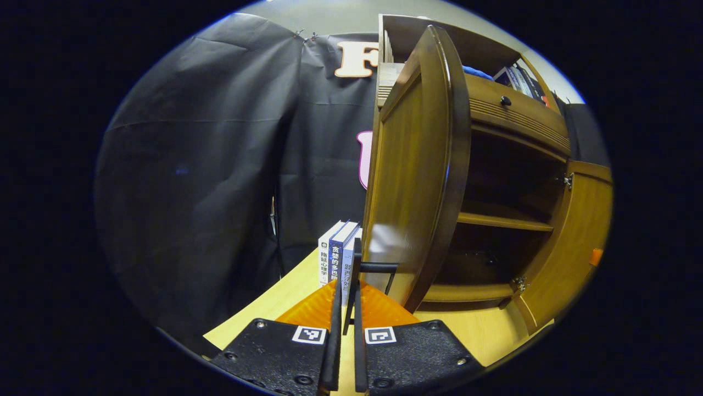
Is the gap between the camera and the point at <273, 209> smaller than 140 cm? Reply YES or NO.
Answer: YES
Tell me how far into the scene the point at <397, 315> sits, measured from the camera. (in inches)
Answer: 3.2
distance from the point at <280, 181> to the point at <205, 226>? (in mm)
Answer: 359
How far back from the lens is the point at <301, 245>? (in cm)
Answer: 78.0
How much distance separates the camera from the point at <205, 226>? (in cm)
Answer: 38.0
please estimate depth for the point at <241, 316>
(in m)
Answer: 0.319
